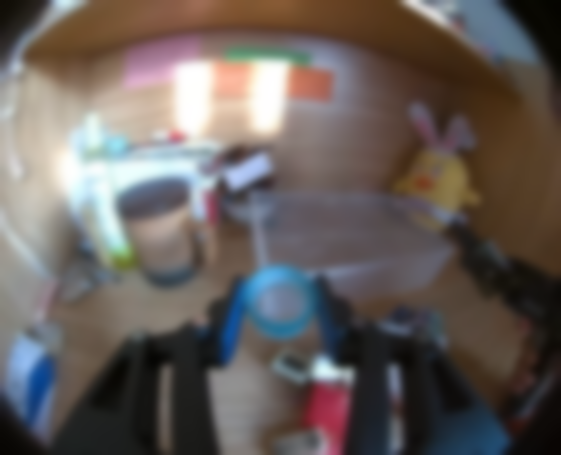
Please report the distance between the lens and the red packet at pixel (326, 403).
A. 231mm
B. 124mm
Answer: B. 124mm
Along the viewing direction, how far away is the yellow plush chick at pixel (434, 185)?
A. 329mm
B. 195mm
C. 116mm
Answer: A. 329mm
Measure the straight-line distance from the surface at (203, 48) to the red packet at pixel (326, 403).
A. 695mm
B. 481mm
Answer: B. 481mm
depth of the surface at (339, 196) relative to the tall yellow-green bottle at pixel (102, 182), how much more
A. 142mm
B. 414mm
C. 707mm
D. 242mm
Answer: A. 142mm
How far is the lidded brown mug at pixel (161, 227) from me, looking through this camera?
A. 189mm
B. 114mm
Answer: A. 189mm
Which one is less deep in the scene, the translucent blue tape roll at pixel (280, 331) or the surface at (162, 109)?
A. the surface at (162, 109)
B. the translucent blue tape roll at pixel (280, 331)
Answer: B. the translucent blue tape roll at pixel (280, 331)
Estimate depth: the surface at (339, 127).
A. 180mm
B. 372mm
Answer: B. 372mm
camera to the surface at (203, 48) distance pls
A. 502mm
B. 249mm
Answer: B. 249mm
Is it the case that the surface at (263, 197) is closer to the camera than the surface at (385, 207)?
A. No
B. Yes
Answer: B. Yes
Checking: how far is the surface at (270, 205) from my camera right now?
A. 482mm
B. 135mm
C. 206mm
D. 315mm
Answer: D. 315mm
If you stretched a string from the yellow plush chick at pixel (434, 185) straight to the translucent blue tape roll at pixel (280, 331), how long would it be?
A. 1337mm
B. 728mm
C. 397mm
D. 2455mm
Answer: C. 397mm
